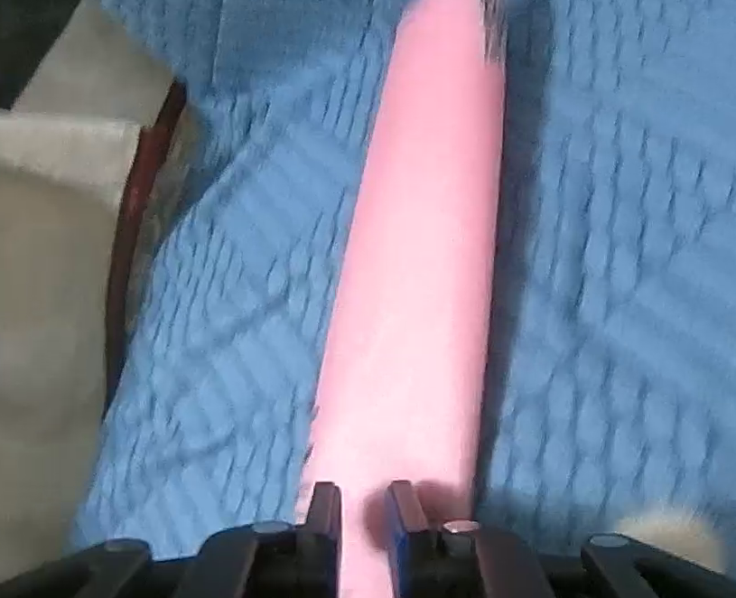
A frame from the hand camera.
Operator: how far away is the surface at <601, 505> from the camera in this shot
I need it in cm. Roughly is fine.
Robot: Its depth is about 13 cm.
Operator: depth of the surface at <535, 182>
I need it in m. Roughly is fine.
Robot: 0.18 m or so.
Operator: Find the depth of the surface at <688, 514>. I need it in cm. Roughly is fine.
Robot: Its depth is about 12 cm.
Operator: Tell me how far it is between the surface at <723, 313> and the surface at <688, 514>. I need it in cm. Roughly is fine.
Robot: They're about 5 cm apart.
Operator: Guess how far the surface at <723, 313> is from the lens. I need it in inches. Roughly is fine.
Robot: I'd say 5 in.
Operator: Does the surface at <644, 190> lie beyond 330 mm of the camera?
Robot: No.
